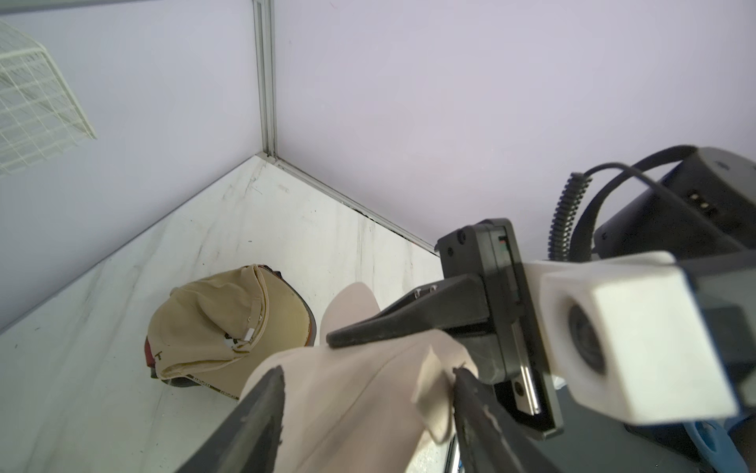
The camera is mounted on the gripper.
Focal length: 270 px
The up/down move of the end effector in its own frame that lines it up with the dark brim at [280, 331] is 10 inches down.
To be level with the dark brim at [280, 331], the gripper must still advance 11 inches.
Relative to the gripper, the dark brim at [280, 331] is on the left.
